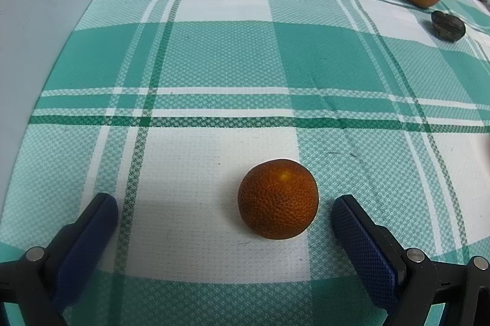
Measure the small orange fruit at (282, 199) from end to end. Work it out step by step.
Real size ≈ 3.0 cm
Edges: (237, 199), (319, 199)
Size in the image = 319 - 237 = 82 px
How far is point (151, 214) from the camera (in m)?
0.110
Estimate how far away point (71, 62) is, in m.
0.174
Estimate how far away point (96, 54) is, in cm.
17.7
